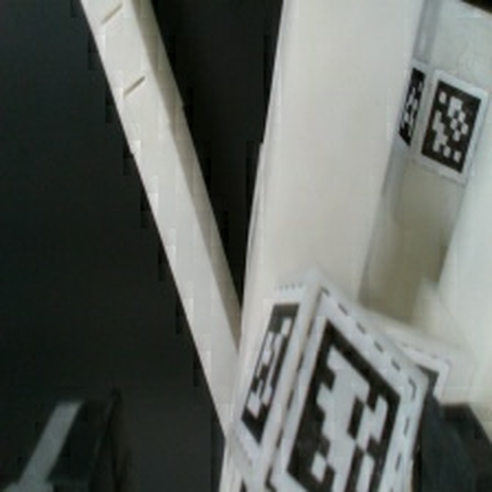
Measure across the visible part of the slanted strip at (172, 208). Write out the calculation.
Real size ≈ 3.0 cm
Opposite edges: (153, 215), (208, 197)
Apparent size = √((208 - 153)² + (215 - 197)²) = 58 px
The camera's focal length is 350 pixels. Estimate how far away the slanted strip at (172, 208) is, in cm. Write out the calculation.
Depth = focal length × real size / apparent size = 350 × 3.0 / 58 = 18.1 cm
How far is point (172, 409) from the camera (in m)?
0.226
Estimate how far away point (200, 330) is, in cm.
18.0
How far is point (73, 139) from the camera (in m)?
0.193
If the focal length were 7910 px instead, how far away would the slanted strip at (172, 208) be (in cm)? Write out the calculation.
Depth = focal length × real size / apparent size = 7910 × 3.0 / 58 = 409.1 cm
